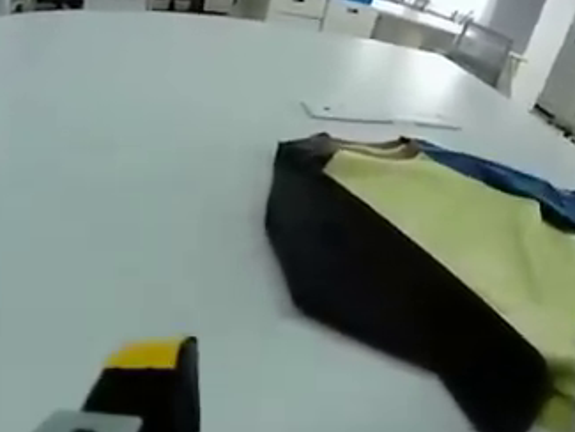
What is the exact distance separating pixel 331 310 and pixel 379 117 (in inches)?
14.93

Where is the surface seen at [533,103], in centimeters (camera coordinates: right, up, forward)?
(312.0, 145.1, 388.3)

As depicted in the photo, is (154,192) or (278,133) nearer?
(154,192)

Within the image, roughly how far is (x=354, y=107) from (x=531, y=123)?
0.559 metres

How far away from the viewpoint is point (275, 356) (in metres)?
0.211

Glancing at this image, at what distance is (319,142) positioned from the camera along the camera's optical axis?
416 mm

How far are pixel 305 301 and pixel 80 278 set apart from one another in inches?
6.17

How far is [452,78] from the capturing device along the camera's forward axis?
0.914m

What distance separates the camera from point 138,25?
72.3 cm

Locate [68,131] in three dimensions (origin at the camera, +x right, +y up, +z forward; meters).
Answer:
(-0.249, 0.082, 0.352)

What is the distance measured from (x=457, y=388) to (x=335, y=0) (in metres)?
2.485

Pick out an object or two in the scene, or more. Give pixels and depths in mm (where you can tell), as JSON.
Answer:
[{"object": "yellow panel", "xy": [485, 248], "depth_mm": 316}, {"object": "blue sleeve", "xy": [512, 181], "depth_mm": 440}, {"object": "white table", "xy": [18, 177]}, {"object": "thin flat white strip", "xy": [379, 115], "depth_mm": 544}, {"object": "black panel", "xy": [379, 293], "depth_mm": 250}]

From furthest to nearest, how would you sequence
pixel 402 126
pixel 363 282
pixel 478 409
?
pixel 402 126 → pixel 363 282 → pixel 478 409

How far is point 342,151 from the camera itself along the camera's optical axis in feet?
1.325

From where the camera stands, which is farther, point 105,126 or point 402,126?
point 402,126

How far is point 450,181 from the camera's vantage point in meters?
0.412

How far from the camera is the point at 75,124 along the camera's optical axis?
1.202 ft

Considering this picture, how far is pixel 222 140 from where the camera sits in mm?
397
